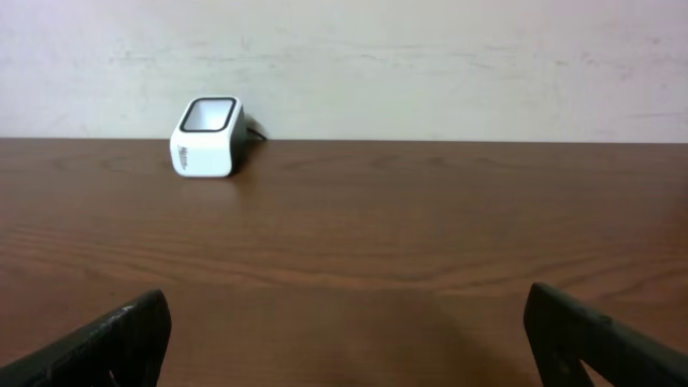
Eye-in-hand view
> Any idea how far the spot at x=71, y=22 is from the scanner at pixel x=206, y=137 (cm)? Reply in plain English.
The distance separating the spot at x=71, y=22 and the scanner at pixel x=206, y=137 is roughly 31.2 centimetres.
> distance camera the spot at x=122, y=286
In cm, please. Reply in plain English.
The spot at x=122, y=286 lies at roughly 33.0 centimetres from the camera.
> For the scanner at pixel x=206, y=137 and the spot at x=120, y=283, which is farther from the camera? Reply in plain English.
Ranking the scanner at pixel x=206, y=137 and the spot at x=120, y=283 by depth, the farther comes out as the scanner at pixel x=206, y=137.
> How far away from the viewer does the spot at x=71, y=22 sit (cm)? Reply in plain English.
The camera is separated from the spot at x=71, y=22 by 53.6 centimetres.
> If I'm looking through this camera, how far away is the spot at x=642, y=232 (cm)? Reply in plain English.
From the lens, the spot at x=642, y=232 is about 36.4 centimetres away.
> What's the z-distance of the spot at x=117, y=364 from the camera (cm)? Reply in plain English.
From the viewpoint of this photo, the spot at x=117, y=364 is 7.1 centimetres away.
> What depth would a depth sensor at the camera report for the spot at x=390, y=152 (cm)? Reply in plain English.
The spot at x=390, y=152 appears at a camera distance of 54.7 centimetres.
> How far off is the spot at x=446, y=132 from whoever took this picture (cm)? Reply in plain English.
Looking through the camera, the spot at x=446, y=132 is about 56.7 centimetres away.
